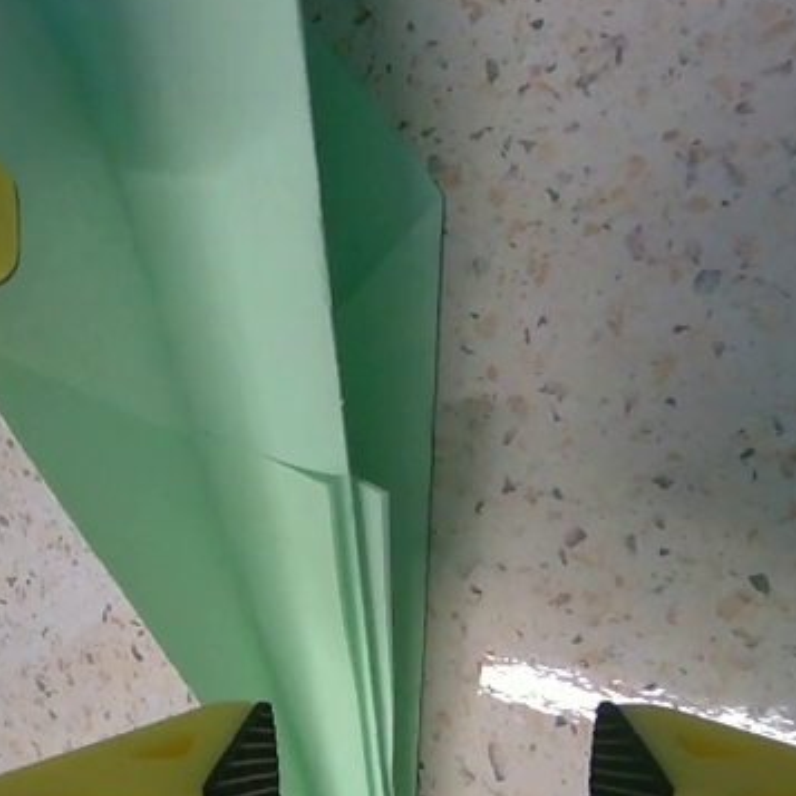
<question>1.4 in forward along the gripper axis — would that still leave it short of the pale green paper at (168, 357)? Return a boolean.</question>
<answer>True</answer>
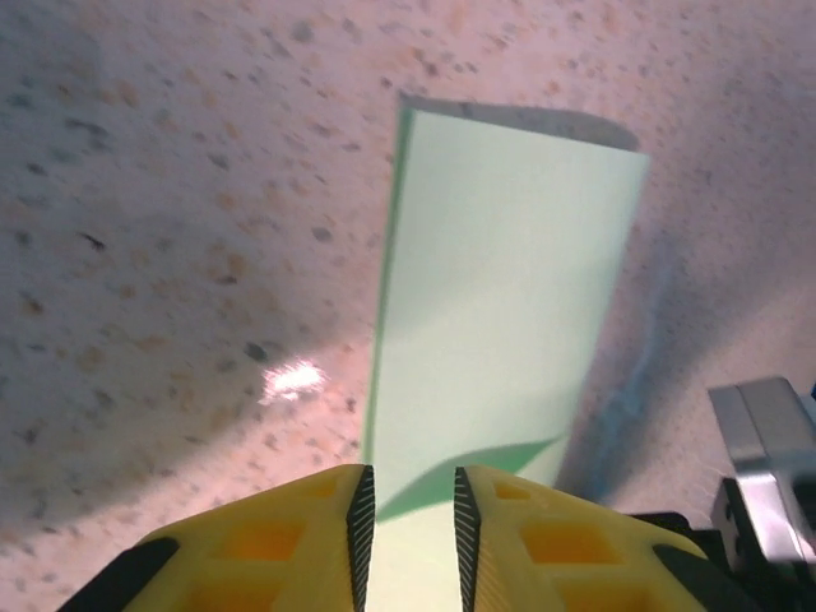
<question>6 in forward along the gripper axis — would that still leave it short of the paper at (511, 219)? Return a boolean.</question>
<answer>False</answer>
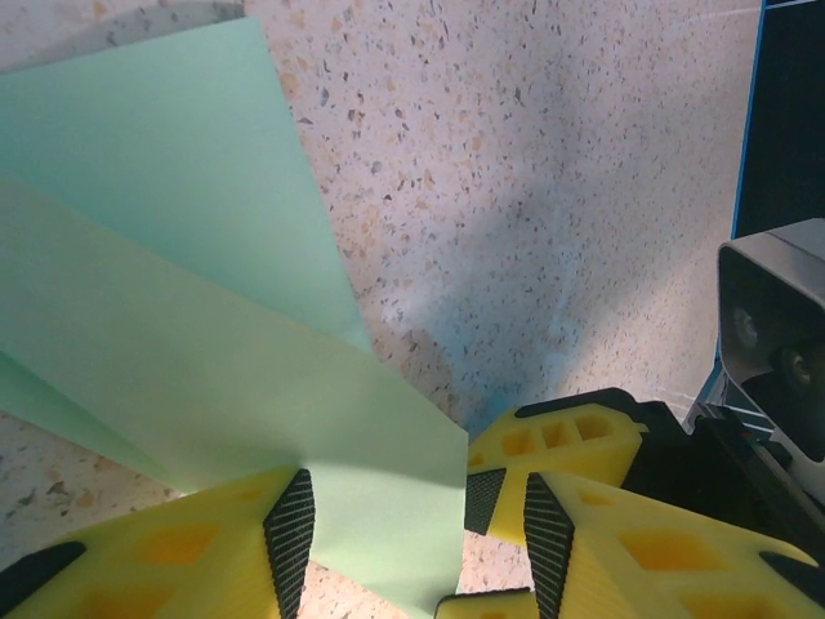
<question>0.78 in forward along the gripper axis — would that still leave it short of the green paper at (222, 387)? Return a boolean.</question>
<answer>False</answer>
